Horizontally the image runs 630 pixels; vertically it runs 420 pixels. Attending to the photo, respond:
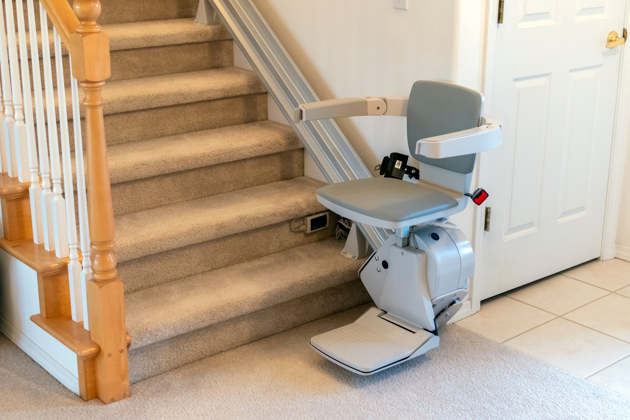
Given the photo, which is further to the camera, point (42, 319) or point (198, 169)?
point (198, 169)

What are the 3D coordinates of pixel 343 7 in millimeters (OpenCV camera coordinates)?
(112, -800, 2564)

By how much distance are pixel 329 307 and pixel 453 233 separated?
64cm

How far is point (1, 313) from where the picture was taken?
94.4 inches

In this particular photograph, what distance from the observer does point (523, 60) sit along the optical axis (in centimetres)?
243

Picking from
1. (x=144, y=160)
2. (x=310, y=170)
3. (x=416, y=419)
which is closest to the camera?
(x=416, y=419)

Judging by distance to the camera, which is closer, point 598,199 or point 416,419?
point 416,419

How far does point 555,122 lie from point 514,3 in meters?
0.57

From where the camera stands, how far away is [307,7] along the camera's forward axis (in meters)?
2.73

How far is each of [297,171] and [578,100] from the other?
4.02 ft

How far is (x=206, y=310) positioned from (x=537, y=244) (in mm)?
1443

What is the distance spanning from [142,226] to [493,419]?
4.40ft

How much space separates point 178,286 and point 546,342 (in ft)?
4.42

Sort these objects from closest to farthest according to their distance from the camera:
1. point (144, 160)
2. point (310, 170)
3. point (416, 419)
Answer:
1. point (416, 419)
2. point (144, 160)
3. point (310, 170)

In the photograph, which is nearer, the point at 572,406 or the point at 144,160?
the point at 572,406

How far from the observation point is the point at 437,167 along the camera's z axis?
2.20 metres

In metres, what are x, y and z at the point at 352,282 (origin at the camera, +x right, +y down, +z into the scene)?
(0.15, 0.29, 2.58)

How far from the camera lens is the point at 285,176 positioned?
2.88 m

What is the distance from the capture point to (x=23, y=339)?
227 centimetres

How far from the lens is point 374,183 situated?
2236 millimetres

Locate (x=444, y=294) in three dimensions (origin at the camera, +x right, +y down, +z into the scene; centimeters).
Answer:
(43, 28, 214)

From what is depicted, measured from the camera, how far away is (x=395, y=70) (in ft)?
7.91

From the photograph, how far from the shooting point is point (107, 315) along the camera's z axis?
6.23 feet
